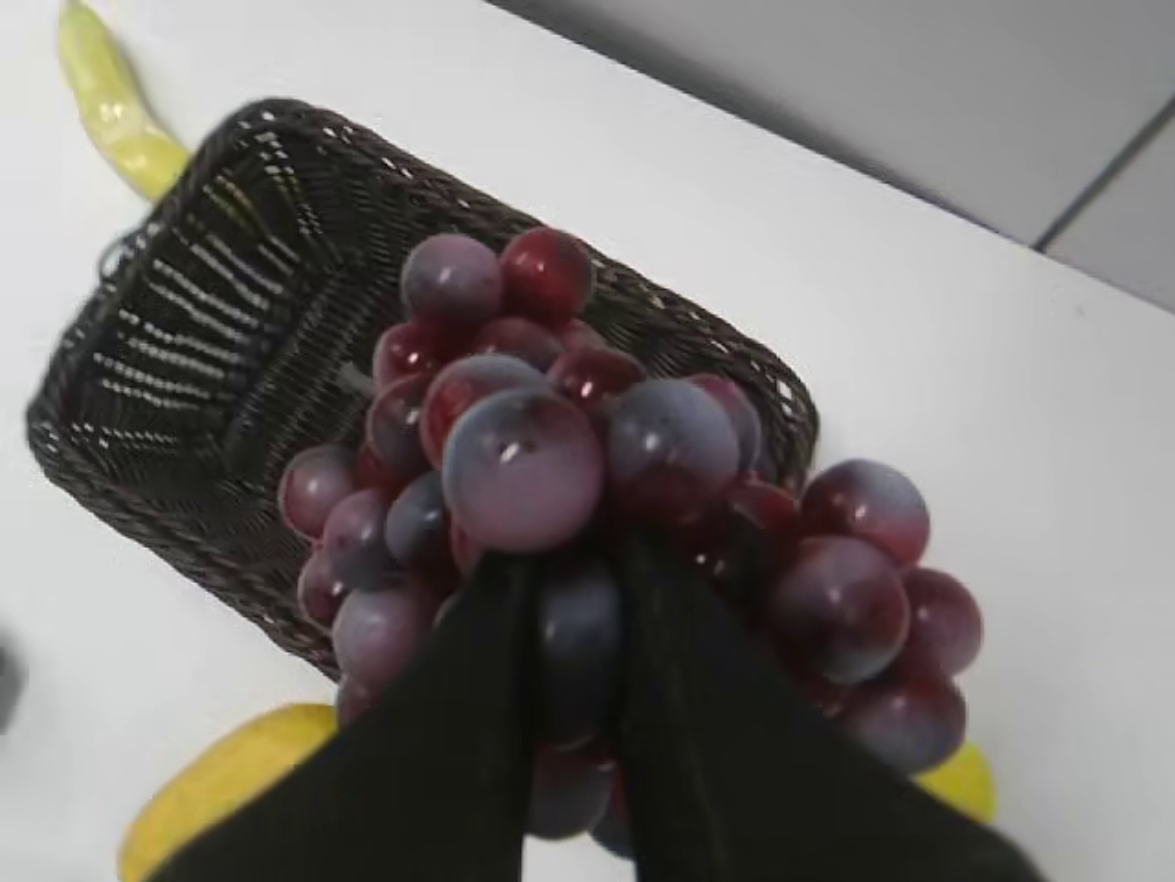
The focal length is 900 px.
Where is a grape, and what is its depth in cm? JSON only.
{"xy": [551, 441], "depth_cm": 10.5}
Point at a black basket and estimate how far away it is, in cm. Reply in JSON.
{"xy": [202, 368], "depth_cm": 46.5}
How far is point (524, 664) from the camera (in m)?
0.093
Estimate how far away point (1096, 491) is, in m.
0.407
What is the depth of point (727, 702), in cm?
7.7
